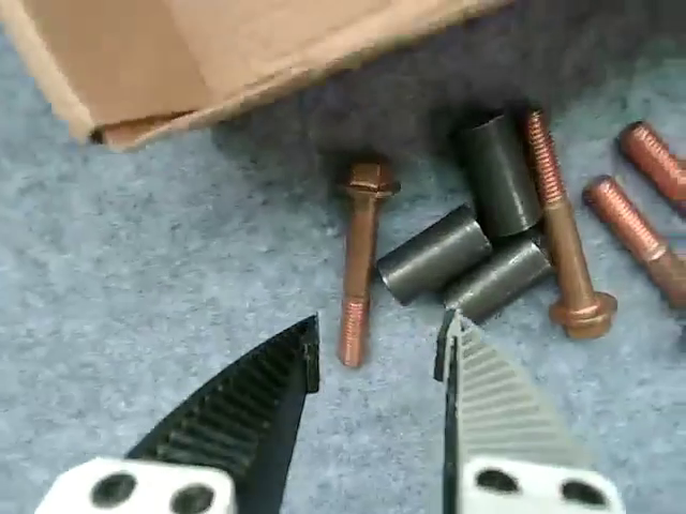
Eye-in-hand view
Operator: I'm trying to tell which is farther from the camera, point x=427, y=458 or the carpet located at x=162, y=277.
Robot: Point x=427, y=458.
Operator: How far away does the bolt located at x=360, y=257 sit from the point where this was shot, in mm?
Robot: 148 millimeters.
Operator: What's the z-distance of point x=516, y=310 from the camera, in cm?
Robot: 16.0 centimeters.
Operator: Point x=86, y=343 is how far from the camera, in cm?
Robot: 16.7 centimeters.
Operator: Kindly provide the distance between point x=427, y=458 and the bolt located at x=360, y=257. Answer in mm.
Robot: 88 millimeters.
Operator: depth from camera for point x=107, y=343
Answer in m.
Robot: 0.167 meters.
